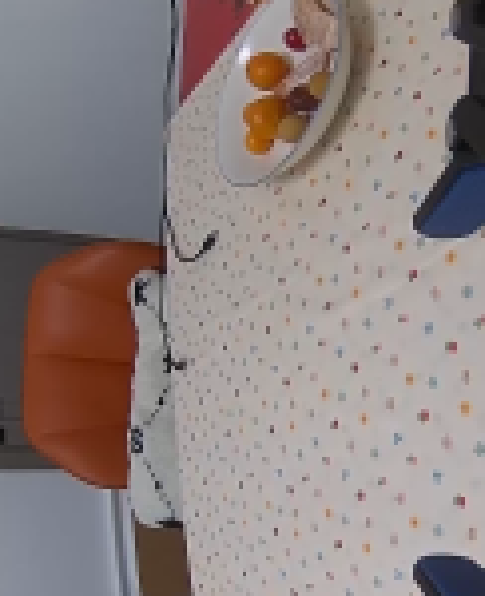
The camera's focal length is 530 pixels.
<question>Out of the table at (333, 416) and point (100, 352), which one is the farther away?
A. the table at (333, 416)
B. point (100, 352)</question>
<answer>B. point (100, 352)</answer>
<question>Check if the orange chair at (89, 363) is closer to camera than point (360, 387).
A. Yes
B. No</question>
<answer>B. No</answer>
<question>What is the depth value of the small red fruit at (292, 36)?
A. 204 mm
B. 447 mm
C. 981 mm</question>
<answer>B. 447 mm</answer>
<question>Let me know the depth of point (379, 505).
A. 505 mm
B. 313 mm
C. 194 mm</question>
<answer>B. 313 mm</answer>
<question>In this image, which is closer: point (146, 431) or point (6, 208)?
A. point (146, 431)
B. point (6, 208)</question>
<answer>A. point (146, 431)</answer>
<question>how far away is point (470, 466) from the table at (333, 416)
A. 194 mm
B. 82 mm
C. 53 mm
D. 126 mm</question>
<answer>D. 126 mm</answer>
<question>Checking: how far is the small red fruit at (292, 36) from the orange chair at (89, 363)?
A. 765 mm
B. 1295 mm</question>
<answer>A. 765 mm</answer>
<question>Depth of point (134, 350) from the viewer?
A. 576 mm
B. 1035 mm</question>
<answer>B. 1035 mm</answer>
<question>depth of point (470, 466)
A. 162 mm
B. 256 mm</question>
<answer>B. 256 mm</answer>
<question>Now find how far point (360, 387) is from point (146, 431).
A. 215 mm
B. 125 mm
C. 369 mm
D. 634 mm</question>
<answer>D. 634 mm</answer>
